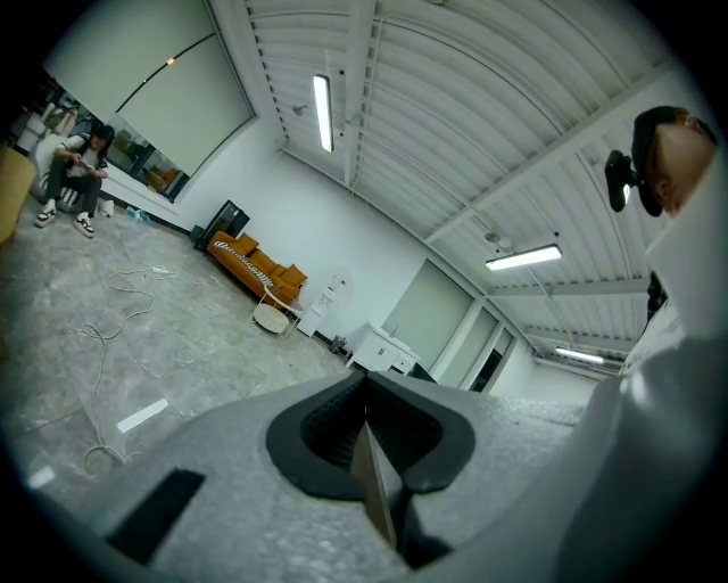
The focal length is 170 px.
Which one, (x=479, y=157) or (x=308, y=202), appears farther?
(x=308, y=202)

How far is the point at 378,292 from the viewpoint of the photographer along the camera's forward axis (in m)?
3.299

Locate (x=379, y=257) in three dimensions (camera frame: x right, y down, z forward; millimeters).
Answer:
(294, -592, 3334)

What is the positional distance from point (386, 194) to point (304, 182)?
5.794 ft

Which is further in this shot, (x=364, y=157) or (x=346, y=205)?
(x=346, y=205)

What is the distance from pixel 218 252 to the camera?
2.401m

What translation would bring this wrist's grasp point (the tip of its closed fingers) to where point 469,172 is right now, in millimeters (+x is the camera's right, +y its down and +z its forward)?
(1237, -1428, 1522)

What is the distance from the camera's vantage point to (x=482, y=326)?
3654mm

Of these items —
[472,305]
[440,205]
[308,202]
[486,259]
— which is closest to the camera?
[440,205]

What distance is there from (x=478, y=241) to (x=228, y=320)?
145.08 inches

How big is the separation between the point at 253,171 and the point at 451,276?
193.84 inches

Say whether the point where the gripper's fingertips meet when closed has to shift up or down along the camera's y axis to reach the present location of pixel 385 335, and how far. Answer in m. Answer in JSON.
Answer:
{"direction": "down", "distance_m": 0.737}

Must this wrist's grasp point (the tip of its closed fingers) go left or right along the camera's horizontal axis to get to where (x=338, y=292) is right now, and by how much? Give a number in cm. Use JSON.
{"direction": "left", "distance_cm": 45.7}

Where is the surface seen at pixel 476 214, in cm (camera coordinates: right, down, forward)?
(144.7, -95.2, 190.5)

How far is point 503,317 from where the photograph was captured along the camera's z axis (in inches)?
144.25

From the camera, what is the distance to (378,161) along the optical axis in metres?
2.369

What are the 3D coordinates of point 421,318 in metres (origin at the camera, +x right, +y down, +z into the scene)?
(1.180, 0.628, 3.431)

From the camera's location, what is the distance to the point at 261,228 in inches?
121.64

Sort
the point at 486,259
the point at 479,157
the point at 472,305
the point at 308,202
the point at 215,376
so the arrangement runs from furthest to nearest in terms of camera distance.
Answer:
the point at 472,305 > the point at 308,202 > the point at 486,259 > the point at 479,157 > the point at 215,376

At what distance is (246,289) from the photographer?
269.6cm

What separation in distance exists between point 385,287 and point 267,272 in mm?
2202

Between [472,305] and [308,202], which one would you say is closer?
[308,202]

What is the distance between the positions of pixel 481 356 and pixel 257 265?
5298mm

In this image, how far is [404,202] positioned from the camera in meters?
2.933

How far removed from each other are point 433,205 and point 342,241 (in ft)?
5.807

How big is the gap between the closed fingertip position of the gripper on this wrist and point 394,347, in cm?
284.0

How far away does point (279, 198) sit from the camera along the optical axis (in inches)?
123.99
